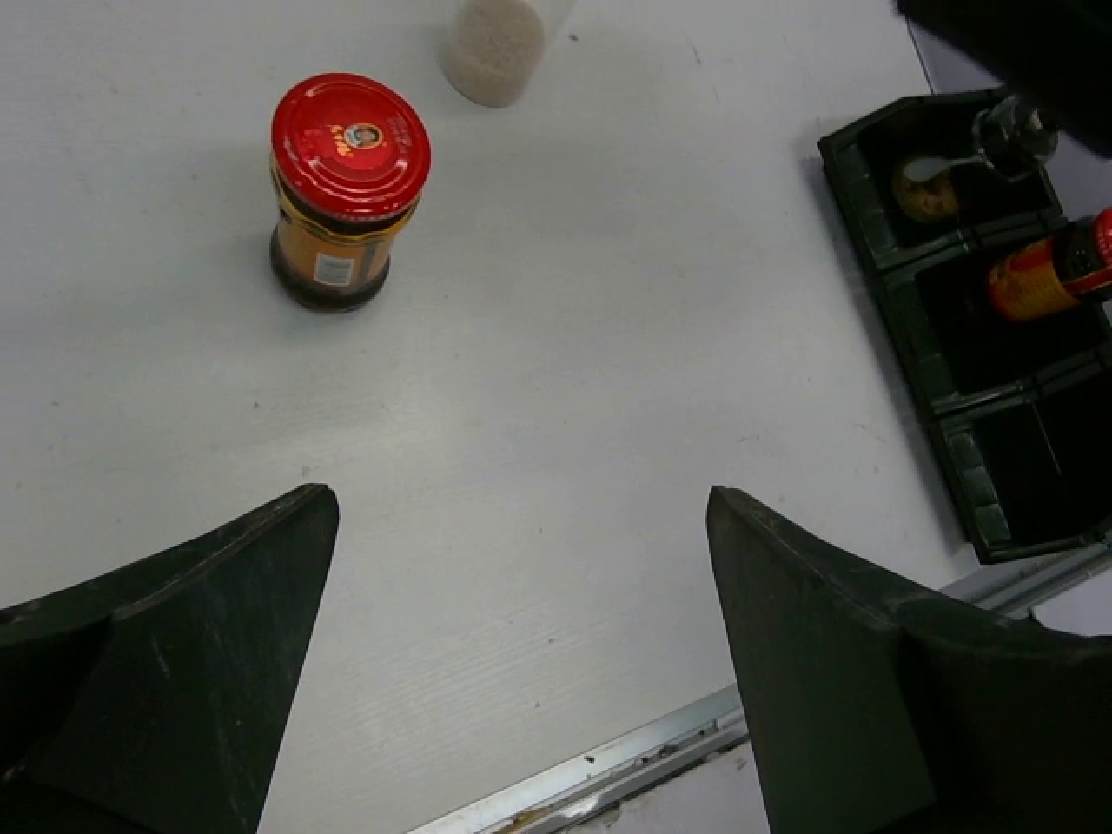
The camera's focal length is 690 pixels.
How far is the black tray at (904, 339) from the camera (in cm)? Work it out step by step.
Real size ≈ 35.6 cm
Edge pixels: (919, 97), (1088, 541)
Apparent size = √((1088 - 919)² + (541 - 97)²) = 475 px
Distance from the camera = focal length · real size / apparent size = 690 · 35.6 / 475 = 51.7 cm
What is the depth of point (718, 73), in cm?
55.8
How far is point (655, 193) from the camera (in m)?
0.509
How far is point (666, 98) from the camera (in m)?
0.532
